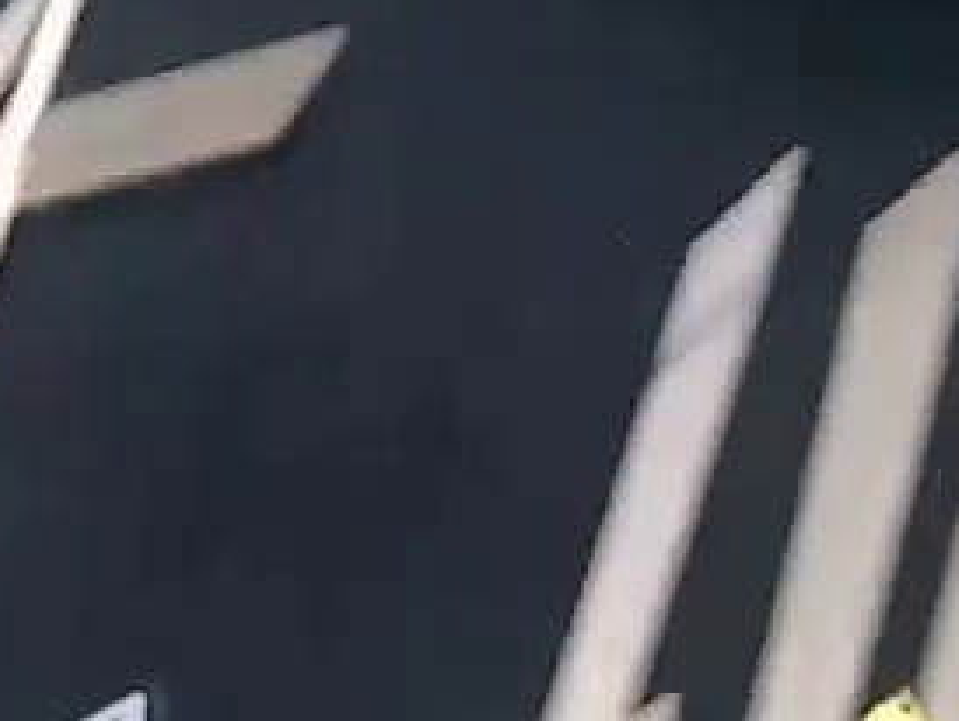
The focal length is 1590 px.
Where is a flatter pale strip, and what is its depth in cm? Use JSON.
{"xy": [897, 320], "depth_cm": 32.5}
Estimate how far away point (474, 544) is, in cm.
30.0
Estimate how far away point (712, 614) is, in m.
0.30
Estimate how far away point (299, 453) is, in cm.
30.6
